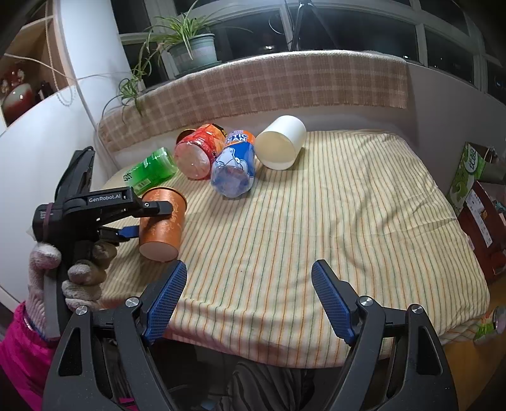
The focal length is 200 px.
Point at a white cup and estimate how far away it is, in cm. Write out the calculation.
Pixel: (280, 147)
Edge pixels: (262, 131), (299, 152)
Apparent size = √((299 - 262)² + (152 - 131)²) = 43 px
Physical size ≈ 6.7 cm
Distance from the camera = focal length · physical size / apparent size = 200 · 6.7 / 43 = 31.2 cm
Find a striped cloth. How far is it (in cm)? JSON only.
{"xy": [316, 240], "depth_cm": 21.1}
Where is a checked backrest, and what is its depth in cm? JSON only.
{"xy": [268, 82], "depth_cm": 35.9}
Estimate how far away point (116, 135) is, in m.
0.503
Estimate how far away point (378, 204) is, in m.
0.218
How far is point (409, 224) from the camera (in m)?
0.182
